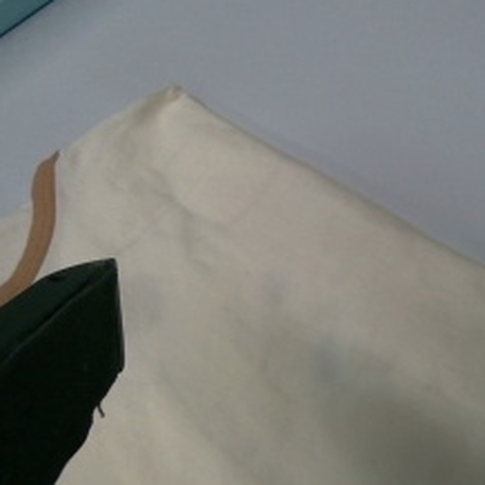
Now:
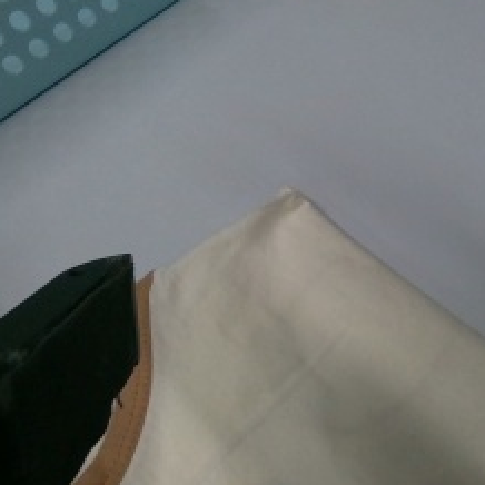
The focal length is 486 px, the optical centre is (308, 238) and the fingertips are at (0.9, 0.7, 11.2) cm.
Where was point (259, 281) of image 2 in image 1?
[143, 149]
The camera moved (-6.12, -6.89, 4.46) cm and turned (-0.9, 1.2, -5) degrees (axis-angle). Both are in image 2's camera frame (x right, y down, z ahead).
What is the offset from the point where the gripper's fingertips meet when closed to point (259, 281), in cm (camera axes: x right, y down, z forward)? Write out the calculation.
Same point in image 1: (143, 149)
Lens distortion: small
With the camera's turn undone = (143, 149) rotated by (0.9, -1.2, 5) degrees = (140, 126)
Disparity in y = 126 − 281 = -155 px
Pixels from centre = 126 − 238 = -112 px
Depth = (focal length × move down − pixels from centre × move ahead) ÷ disparity = (486 × (-6.89) − (-112) × 4.46) ÷ (-155) = (-3348.54 − (-499.52)) ÷ (-155) = -2849.02 ÷ (-155) = 18.4 cm
Right of the camera = (x − centre x) × depth ÷ focal length = (259 − 308) × 18.4 ÷ 486 = -1.9 cm
Down from the camera = (y − centre y) × depth ÷ focal length = (281 − 238) × 18.4 ÷ 486 = 1.6 cm
Offset = (right, down, depth) − fingertips = (-1.9, 1.6, 18.4) − (0.9, 0.7, 11.2) = (-2.8, 0.9, 7.2) cm
If I closed now, would that point be between the fingertips? no
